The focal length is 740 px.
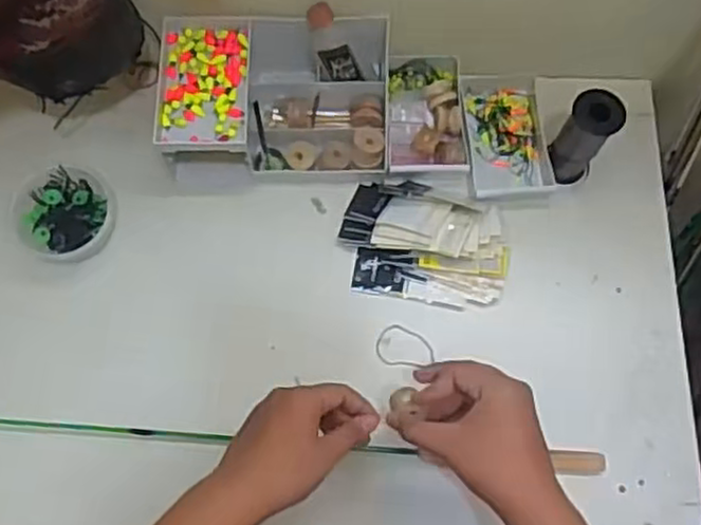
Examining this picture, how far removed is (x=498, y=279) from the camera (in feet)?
2.44

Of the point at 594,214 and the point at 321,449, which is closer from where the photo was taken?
the point at 321,449

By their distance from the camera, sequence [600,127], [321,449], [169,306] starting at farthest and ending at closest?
[169,306] > [600,127] > [321,449]

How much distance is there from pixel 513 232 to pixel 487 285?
0.07 meters

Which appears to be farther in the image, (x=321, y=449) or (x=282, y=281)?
(x=282, y=281)

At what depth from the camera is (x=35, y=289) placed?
29.82 inches

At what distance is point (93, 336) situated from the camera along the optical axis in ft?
2.51

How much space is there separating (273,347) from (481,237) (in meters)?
0.23

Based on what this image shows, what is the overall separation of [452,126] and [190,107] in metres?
0.27

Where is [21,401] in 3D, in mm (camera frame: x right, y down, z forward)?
(-330, 139, 738)

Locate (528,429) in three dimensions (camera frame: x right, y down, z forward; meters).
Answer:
(0.133, 0.125, 0.570)

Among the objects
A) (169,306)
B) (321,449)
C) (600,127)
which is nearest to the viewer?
(321,449)

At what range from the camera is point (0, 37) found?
59.4 cm

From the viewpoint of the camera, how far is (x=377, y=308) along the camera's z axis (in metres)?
0.75

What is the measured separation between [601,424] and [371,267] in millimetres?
269

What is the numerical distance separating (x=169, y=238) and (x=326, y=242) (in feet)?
0.55

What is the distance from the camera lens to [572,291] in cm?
75.9

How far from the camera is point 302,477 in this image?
563mm

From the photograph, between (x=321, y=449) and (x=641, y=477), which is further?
(x=641, y=477)

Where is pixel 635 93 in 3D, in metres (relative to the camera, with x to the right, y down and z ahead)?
(0.316, -0.189, 0.821)

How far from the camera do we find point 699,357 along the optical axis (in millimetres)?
1089

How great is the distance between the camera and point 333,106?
2.599 ft

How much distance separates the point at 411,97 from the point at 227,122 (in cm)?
20.7
